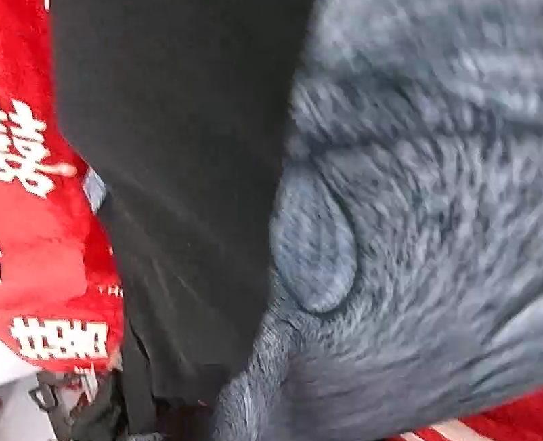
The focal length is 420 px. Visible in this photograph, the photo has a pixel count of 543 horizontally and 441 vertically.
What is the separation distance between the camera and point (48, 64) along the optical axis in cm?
42.0

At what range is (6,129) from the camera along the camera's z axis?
20.00 inches

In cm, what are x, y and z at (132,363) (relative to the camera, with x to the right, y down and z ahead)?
(-13.0, 13.0, 35.8)

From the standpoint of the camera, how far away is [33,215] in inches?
27.50

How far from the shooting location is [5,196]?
0.65 metres

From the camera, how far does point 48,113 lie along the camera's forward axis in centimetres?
48.5

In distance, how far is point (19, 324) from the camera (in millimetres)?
1092

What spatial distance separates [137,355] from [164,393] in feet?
0.20

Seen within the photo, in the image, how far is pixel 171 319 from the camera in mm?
262

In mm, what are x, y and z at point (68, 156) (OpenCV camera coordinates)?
(-298, -100, 561)

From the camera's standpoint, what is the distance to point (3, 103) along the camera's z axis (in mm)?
469

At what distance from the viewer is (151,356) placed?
0.32 metres

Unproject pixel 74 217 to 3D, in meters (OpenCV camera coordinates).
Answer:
(-0.358, -0.013, 0.707)
